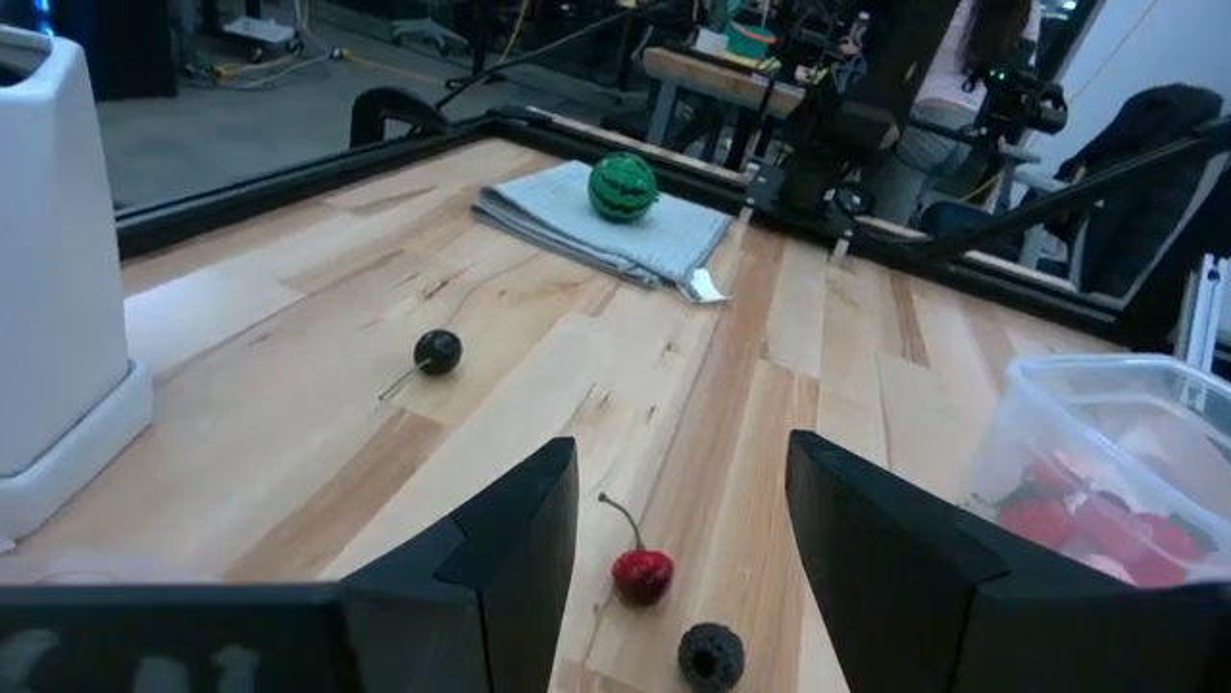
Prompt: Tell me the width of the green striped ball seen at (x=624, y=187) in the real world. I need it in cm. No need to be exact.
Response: Somewhere near 6 centimetres.

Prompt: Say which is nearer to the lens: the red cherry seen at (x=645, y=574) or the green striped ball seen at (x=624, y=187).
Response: The red cherry, I think.

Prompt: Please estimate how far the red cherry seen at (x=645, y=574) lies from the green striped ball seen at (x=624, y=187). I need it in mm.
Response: approx 373 millimetres

